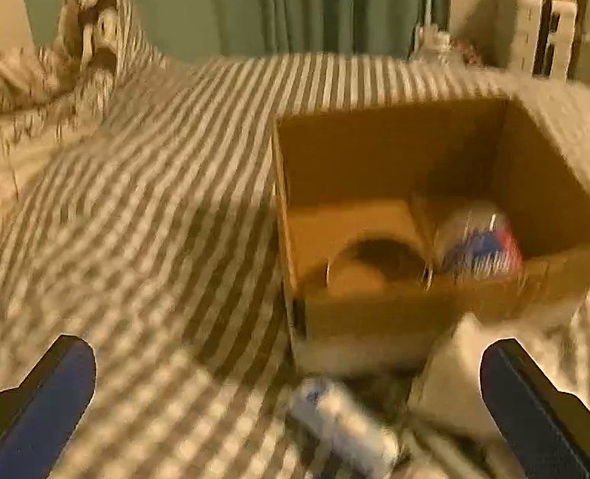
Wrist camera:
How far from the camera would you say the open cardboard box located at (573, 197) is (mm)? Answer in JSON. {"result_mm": 293}
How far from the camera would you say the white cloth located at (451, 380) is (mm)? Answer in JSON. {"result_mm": 232}
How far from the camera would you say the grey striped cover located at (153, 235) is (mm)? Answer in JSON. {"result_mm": 397}
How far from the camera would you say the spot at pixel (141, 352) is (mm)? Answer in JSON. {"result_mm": 274}
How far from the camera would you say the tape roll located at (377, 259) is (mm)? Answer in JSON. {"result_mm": 372}
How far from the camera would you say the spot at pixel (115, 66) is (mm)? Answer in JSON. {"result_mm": 503}
